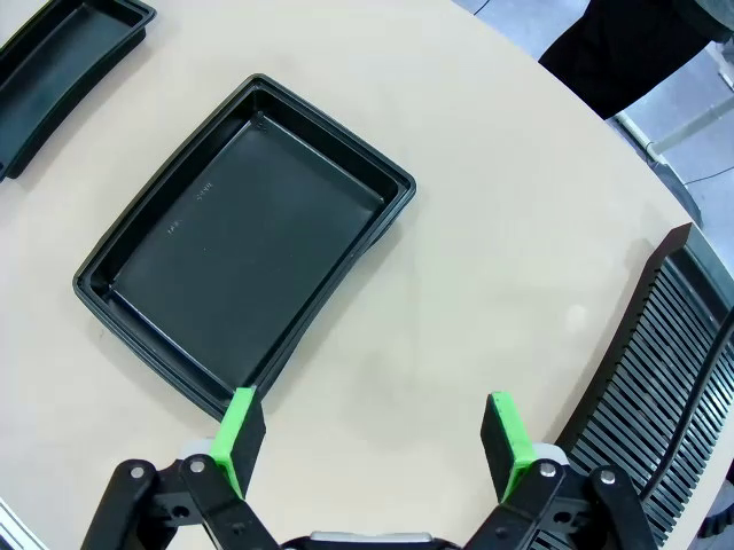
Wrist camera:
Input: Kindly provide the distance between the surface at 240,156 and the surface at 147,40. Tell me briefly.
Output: Around 15.8 cm.
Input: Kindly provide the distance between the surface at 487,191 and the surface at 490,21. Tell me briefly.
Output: Around 162.2 cm.
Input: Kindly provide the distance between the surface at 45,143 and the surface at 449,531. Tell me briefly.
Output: Around 43.3 cm.
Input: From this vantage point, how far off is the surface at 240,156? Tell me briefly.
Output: Around 26.8 cm.
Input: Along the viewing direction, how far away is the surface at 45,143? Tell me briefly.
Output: 24.6 cm from the camera.
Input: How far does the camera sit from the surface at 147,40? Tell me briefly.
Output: Its depth is about 27.3 cm.
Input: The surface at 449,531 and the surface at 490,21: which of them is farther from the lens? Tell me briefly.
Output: My answer is the surface at 490,21.
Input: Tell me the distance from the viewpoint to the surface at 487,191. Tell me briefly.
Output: 29.6 cm or so.
